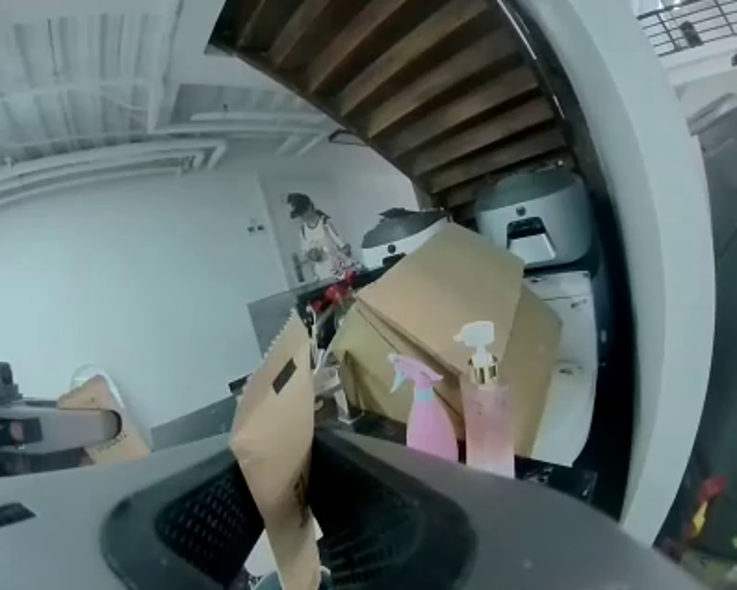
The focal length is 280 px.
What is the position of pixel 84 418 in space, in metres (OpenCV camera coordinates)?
(-0.205, 0.098, 0.132)

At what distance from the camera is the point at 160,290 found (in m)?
2.060

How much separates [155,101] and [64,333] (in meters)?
2.000

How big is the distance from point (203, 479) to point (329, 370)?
2.017 feet

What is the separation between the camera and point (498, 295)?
639mm

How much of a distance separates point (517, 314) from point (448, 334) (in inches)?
12.39

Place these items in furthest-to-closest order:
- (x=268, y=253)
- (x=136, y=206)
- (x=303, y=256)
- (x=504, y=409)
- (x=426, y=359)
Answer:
(x=303, y=256) > (x=268, y=253) > (x=136, y=206) > (x=426, y=359) > (x=504, y=409)

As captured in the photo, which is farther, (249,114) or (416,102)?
(249,114)

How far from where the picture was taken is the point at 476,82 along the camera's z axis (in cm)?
163.8

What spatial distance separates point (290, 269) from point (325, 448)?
10.282 feet

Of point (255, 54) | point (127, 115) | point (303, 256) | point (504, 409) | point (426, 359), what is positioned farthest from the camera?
point (303, 256)

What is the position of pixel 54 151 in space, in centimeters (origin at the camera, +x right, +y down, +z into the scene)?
(-259.8, -127.7, 127.6)

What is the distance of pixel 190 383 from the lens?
85.47 inches

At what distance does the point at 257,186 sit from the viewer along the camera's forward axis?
2868mm

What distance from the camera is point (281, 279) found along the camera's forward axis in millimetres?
2987

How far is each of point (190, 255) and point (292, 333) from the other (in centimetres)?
277.3

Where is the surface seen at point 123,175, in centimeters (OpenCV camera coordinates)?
(-213.2, -110.1, 176.4)

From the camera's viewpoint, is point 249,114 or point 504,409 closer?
point 504,409

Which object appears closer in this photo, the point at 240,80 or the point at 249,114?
the point at 240,80

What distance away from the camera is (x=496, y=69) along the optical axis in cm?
149.7

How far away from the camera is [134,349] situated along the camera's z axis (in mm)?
1848

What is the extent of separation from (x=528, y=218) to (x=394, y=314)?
110.1 centimetres

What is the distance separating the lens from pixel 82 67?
875 millimetres
